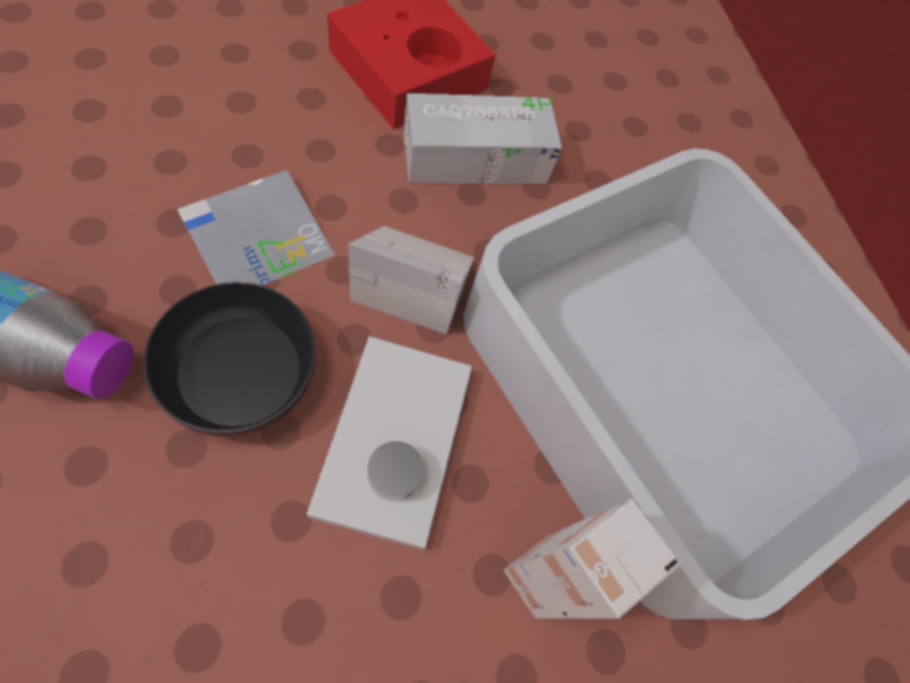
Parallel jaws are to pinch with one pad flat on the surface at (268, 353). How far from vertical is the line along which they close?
around 0°
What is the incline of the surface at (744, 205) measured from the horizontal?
around 90°
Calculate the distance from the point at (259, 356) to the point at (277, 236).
around 0.077 meters
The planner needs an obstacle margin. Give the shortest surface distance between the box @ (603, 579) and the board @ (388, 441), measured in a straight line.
around 0.041 meters
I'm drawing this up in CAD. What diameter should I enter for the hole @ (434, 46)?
around 0.038 meters
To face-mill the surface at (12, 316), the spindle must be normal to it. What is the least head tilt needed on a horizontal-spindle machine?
around 89°
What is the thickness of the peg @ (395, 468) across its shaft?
around 0.027 meters
